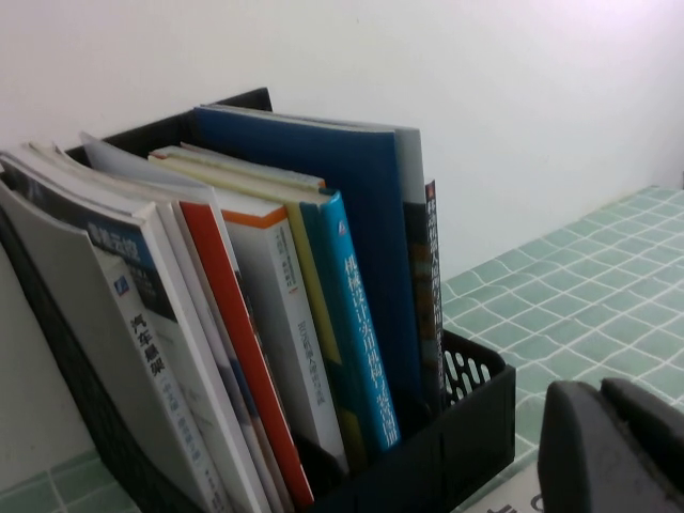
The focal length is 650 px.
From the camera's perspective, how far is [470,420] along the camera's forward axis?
1.574 ft

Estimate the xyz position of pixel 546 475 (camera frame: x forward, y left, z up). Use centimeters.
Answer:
(11.4, -3.5, -3.7)

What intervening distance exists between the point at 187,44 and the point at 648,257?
0.635m

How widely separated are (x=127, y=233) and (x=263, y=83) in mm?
342

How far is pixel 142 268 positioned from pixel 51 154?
164 millimetres

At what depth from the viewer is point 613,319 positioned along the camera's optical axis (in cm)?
72.9

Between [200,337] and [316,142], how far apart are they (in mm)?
158

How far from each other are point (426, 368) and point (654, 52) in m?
0.749

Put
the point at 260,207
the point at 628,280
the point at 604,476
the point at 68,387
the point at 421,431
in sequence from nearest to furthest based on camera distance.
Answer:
1. the point at 604,476
2. the point at 260,207
3. the point at 421,431
4. the point at 68,387
5. the point at 628,280

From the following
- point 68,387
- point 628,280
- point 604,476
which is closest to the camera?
point 604,476

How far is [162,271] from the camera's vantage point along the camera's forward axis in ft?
0.960

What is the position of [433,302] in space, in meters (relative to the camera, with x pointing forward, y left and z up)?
(0.435, -0.060, -0.027)

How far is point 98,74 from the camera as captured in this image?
508 mm

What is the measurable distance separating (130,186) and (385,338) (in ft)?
0.676

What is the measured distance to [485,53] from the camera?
75.6 centimetres

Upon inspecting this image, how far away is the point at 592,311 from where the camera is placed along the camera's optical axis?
74.7 centimetres

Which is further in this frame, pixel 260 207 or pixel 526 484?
pixel 526 484

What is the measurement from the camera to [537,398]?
617 mm

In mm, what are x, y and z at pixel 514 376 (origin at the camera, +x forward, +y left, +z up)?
(507, -133, -89)

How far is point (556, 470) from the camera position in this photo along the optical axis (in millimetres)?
108

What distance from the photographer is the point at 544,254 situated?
2.889 feet

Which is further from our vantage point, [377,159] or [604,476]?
[377,159]
